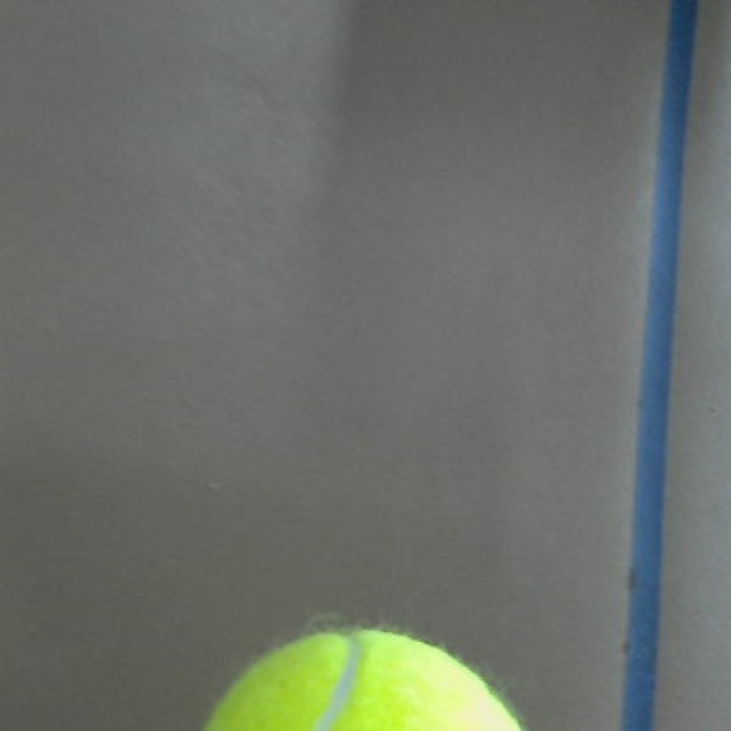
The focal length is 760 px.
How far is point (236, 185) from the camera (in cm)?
23.9
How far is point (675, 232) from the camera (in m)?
0.262
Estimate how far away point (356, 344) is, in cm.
23.6
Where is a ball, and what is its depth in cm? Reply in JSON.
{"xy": [343, 708], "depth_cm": 13.2}
